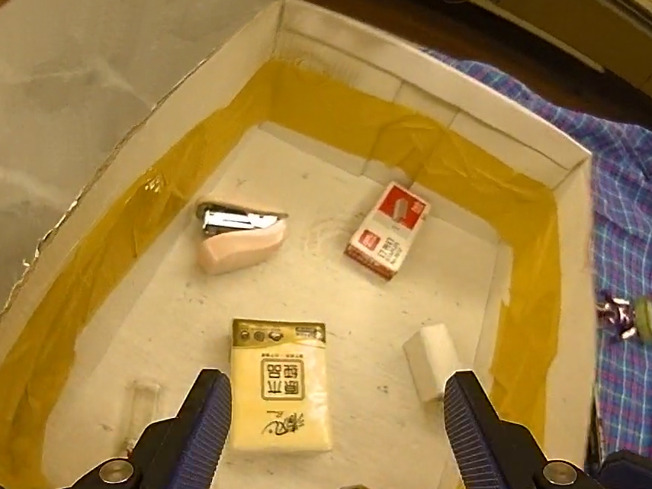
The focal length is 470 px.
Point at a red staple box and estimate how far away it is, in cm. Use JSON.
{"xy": [387, 230], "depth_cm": 32.6}
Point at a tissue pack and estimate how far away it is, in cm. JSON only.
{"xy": [281, 386], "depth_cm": 24.5}
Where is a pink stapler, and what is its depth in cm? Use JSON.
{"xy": [238, 238], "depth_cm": 28.3}
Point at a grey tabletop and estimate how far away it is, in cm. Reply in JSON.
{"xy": [51, 58], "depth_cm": 35.4}
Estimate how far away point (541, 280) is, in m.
0.27
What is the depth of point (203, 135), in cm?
25.9
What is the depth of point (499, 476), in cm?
7.1
